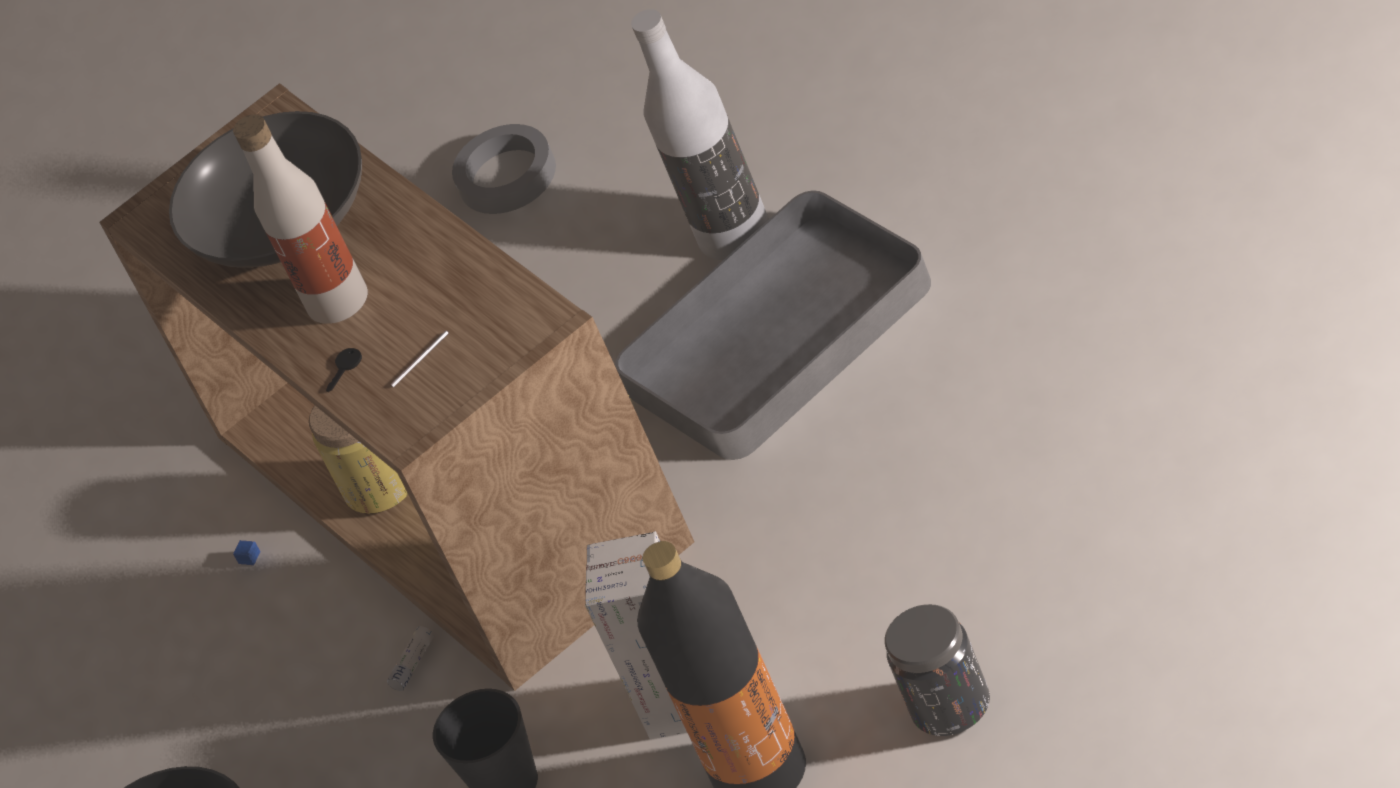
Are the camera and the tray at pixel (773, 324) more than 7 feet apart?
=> yes
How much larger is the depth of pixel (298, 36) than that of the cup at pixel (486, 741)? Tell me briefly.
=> Just about 2.6 feet.
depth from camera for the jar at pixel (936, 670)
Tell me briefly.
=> Looks like 13.6 feet.
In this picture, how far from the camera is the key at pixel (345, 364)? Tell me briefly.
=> Approximately 14.1 feet.
